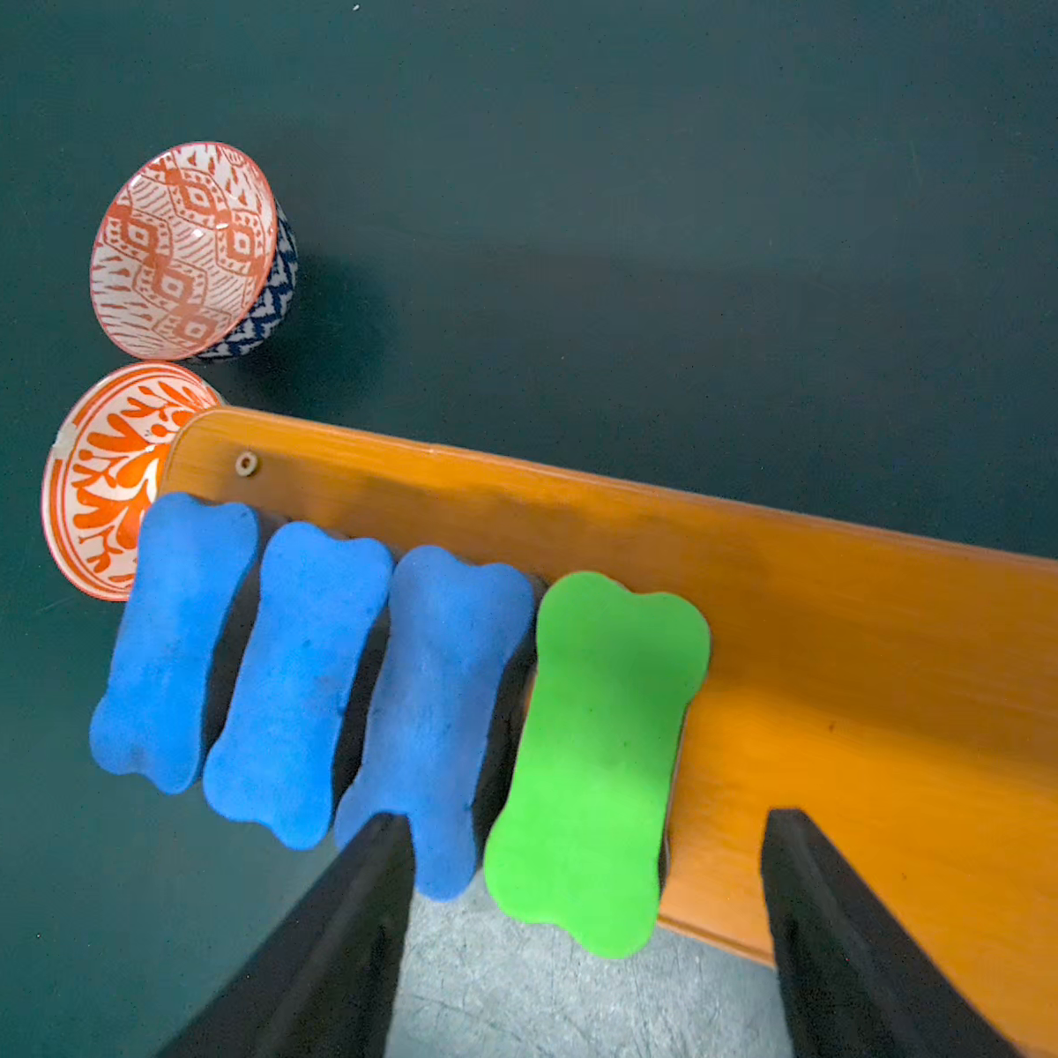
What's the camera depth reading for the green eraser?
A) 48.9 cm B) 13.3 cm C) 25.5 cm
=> B
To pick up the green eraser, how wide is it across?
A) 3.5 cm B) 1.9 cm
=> A
